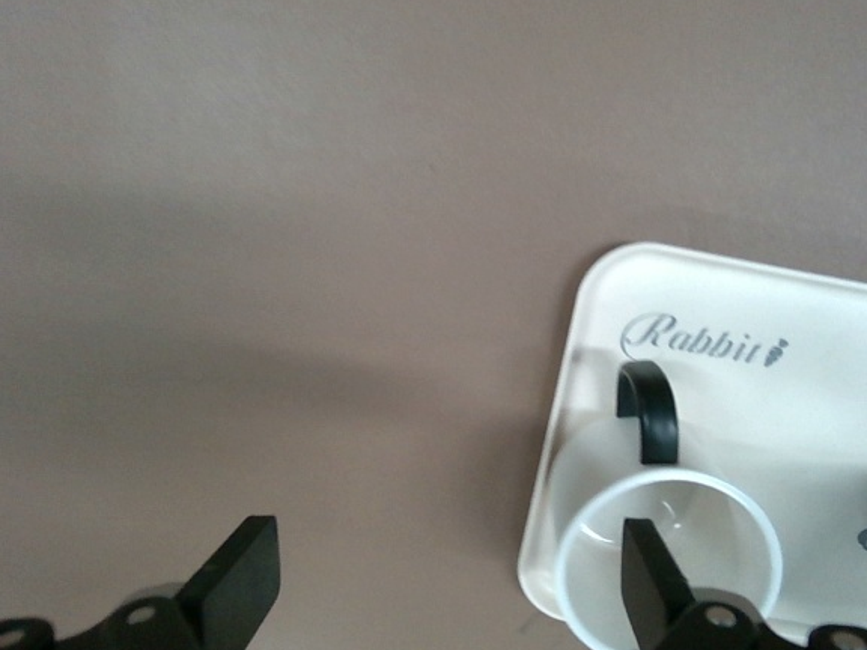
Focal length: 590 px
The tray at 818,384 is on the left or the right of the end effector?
right
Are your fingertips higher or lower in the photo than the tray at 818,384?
lower
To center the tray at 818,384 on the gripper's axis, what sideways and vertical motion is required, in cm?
right 18.7 centimeters, up 2.0 centimeters
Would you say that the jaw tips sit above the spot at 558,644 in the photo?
yes
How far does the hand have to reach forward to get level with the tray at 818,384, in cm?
14.8 centimeters
